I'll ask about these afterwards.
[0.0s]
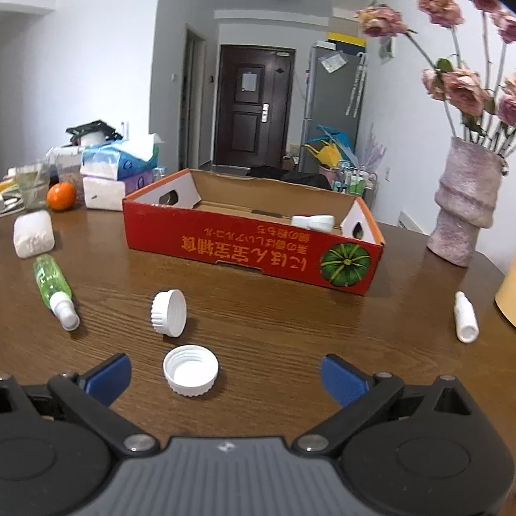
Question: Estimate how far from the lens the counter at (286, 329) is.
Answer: about 11.1 in

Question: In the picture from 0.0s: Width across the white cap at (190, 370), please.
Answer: about 1.7 in

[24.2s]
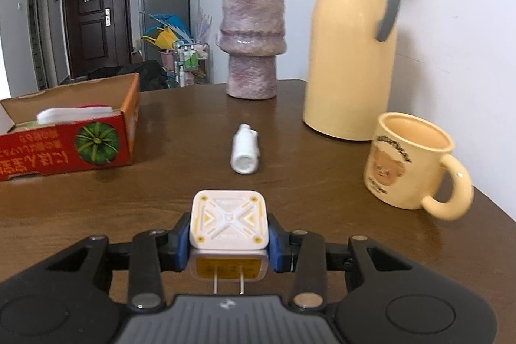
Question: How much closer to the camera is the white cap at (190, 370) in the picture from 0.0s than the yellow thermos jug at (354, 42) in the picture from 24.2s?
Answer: 4.6 in

